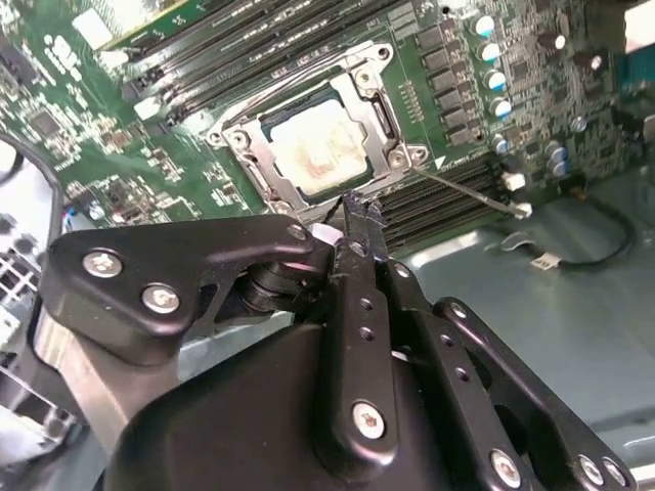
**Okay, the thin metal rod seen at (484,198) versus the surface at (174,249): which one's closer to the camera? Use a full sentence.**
Comparing the thin metal rod seen at (484,198) and the surface at (174,249), the smaller distance from the camera belongs to the surface at (174,249).

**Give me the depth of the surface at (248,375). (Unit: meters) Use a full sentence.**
Along the camera's viewing axis, the surface at (248,375) is 0.068 metres out.

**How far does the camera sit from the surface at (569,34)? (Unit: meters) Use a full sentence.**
From the viewpoint of this photo, the surface at (569,34) is 0.187 metres away.

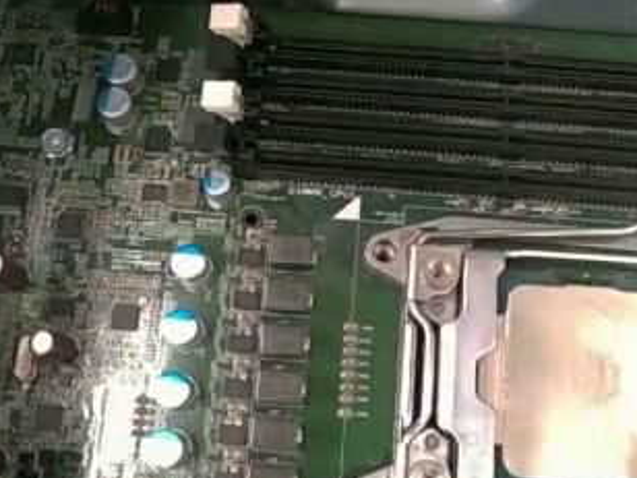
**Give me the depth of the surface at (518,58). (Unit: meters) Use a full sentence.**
Along the camera's viewing axis, the surface at (518,58) is 0.202 metres out.

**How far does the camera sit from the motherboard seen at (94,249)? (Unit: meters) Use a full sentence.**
From the viewpoint of this photo, the motherboard seen at (94,249) is 0.195 metres away.

